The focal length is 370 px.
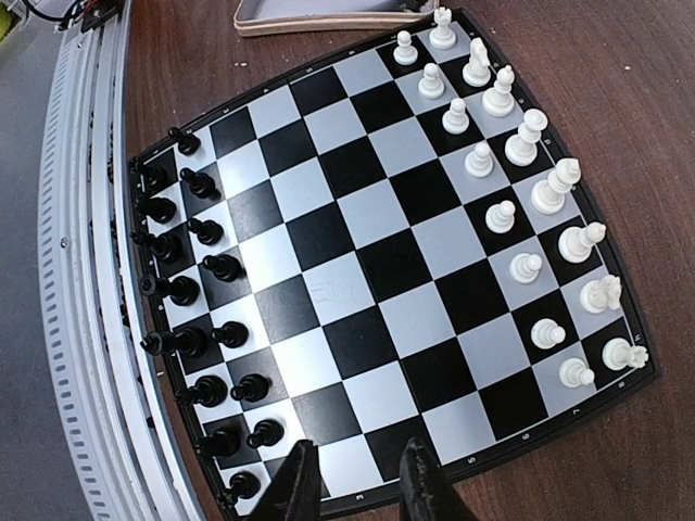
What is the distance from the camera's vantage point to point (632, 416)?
0.168 meters

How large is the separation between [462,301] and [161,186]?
0.211 m

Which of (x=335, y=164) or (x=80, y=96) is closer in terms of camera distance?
(x=335, y=164)

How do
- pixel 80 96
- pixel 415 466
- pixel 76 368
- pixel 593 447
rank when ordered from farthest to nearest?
1. pixel 80 96
2. pixel 76 368
3. pixel 593 447
4. pixel 415 466

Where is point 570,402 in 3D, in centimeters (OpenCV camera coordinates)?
(11.7, 7.8, 16.5)

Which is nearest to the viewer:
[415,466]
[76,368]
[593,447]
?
[415,466]

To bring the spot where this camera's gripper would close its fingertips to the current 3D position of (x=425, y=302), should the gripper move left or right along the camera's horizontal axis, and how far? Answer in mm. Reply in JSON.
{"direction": "right", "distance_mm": 36}

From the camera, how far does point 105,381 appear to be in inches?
9.18

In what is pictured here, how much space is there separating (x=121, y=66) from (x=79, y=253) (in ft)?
0.657

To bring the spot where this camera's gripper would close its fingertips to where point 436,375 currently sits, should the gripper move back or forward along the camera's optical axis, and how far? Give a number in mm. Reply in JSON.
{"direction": "forward", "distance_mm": 89}

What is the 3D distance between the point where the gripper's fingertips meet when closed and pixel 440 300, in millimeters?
110

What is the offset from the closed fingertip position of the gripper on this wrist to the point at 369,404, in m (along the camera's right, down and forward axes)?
(0.007, 0.023, 0.092)

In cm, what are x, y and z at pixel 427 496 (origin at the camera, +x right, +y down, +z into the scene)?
(1.5, 4.8, 6.2)

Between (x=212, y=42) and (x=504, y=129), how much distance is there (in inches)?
10.16

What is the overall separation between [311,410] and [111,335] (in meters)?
0.173

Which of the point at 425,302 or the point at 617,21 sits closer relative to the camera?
the point at 425,302

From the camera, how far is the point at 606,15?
0.218 m

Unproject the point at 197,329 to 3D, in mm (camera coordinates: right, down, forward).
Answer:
(-93, 43, 205)

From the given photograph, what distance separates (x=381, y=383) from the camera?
0.185m

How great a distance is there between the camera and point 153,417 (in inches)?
8.75

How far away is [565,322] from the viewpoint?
0.174 metres

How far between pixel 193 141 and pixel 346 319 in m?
0.161

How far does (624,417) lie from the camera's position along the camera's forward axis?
169mm

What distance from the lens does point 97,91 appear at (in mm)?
297

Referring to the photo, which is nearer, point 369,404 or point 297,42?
point 369,404

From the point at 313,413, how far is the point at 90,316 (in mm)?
204

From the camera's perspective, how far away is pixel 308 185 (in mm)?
213
